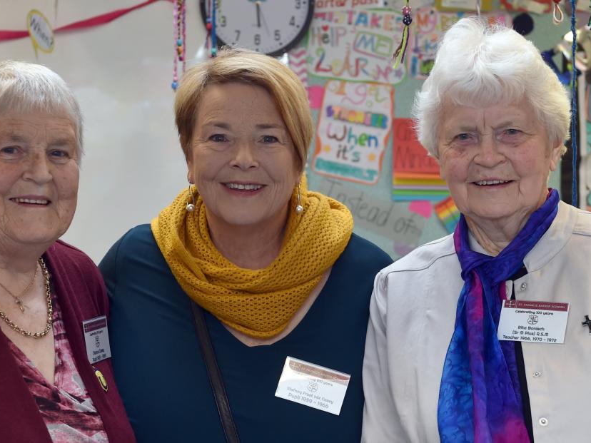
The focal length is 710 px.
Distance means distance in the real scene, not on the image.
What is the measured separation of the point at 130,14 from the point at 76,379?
8.10 feet

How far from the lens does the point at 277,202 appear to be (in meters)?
2.07

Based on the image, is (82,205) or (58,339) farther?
(82,205)

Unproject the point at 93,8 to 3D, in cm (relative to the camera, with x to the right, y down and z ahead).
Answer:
(-105, -111, 364)

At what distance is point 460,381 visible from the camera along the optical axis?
1.72m

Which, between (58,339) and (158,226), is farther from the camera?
(158,226)

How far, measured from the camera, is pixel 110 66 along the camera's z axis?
3688mm

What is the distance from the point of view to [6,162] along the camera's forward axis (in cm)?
166

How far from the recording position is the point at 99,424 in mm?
1729

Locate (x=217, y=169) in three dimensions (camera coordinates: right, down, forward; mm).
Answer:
(-223, -149, 2016)

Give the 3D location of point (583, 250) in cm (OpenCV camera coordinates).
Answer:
(69, 7, 172)

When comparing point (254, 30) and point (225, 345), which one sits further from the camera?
point (254, 30)

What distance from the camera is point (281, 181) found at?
6.75 feet

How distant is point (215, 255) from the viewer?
82.9 inches

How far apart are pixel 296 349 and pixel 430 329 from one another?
408mm

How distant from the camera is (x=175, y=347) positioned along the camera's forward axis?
2.02 meters

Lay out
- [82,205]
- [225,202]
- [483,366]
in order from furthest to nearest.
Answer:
[82,205] > [225,202] > [483,366]

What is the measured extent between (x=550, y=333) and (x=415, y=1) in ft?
8.97

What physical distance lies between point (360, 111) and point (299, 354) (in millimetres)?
2211

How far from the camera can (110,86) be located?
370 cm

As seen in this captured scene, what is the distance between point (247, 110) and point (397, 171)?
2.10 m

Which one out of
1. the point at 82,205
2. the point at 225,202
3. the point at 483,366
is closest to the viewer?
the point at 483,366

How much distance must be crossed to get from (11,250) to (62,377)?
33 cm
